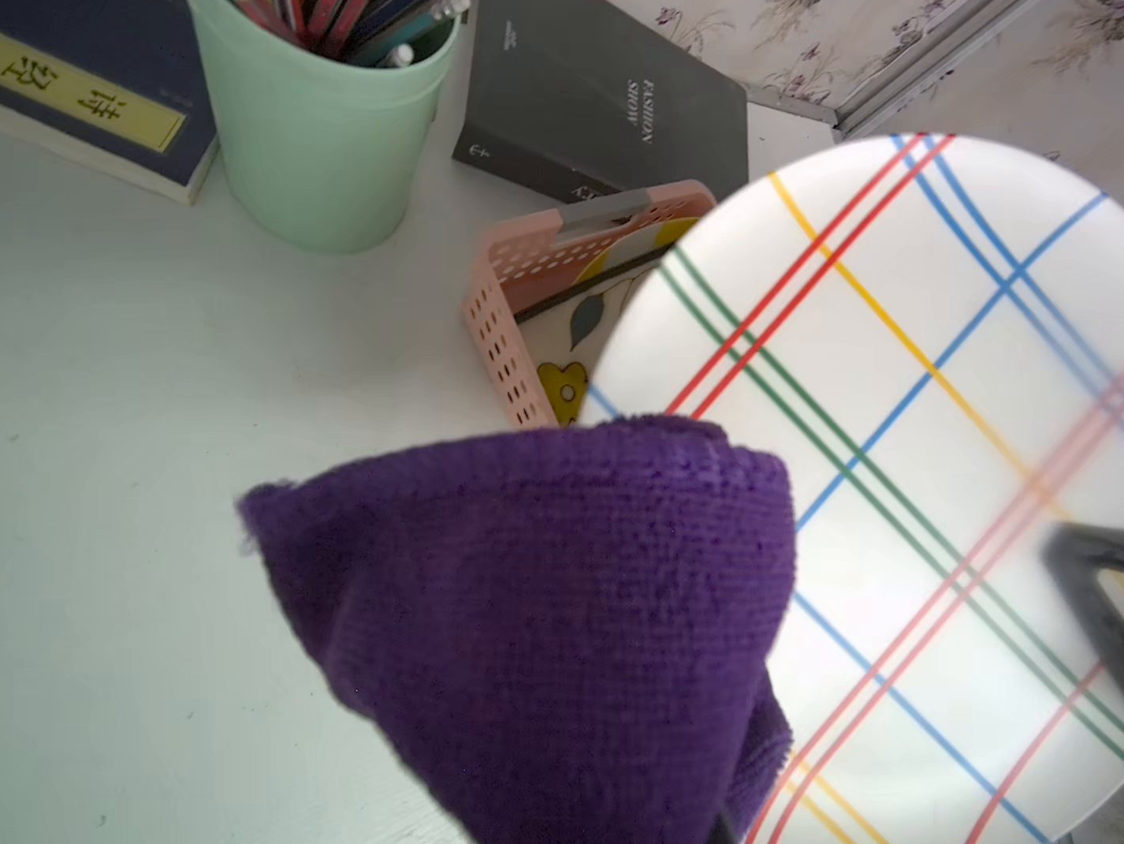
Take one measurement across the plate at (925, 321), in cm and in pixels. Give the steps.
True size ≈ 25.9 cm
Opposite edges: (812, 157), (1069, 829)
Size in the image = √((1069 − 812)² + (829 − 157)²) = 719 px
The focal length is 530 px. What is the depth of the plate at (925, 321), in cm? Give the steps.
Depth = focal length × true size ÷ size in the image = 530 × 25.9 ÷ 719 = 19.1 cm
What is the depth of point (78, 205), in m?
0.284
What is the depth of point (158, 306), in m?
0.293
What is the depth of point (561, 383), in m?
0.382
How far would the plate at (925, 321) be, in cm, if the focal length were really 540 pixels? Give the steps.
Depth = focal length × true size ÷ size in the image = 540 × 25.9 ÷ 719 = 19.5 cm
